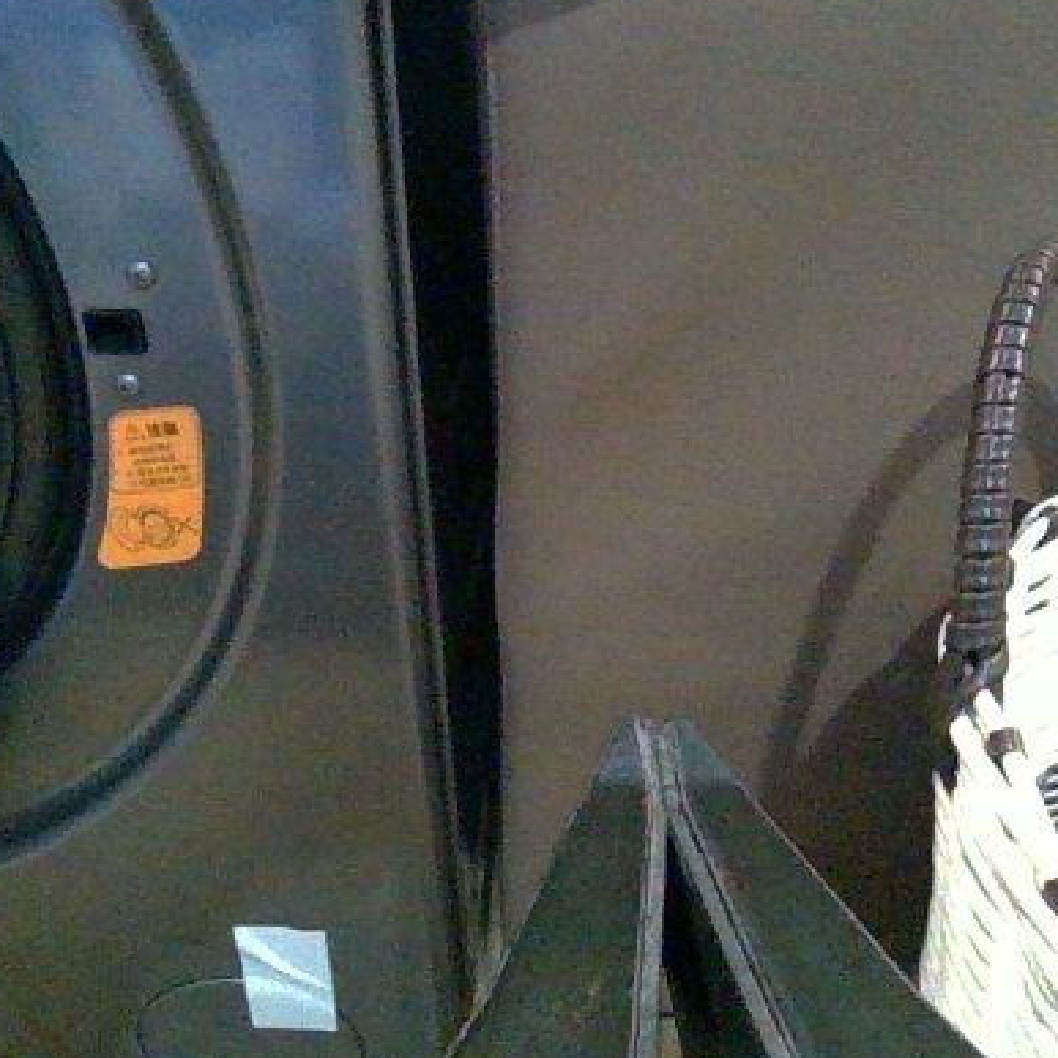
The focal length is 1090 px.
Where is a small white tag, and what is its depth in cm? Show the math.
Position in the image: (288, 963)
Endpoints: (243, 985), (333, 973)
Span in the image = √((333 - 243)² + (985 - 973)²) = 91 px
Real span ≈ 4.4 cm
Depth = focal length · real span / span in the image = 1090 · 4.4 / 91 = 52.7 cm
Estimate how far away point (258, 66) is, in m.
0.295
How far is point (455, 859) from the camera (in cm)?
47.1
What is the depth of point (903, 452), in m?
0.368
